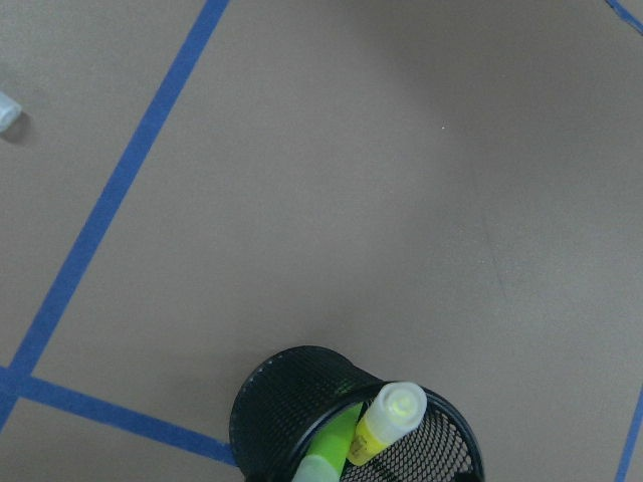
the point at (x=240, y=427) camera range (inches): 8.8
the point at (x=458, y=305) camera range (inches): 11.6
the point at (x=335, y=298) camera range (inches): 10.5
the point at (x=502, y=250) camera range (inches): 12.1
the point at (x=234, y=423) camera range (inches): 9.2
